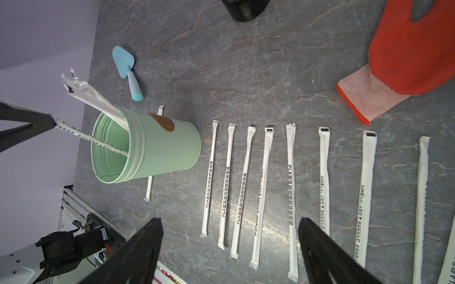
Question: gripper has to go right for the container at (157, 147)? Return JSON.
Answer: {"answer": false}

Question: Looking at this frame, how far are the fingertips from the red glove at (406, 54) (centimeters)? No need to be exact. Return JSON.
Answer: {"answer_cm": 29}

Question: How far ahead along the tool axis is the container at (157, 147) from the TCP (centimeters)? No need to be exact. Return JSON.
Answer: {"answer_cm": 15}

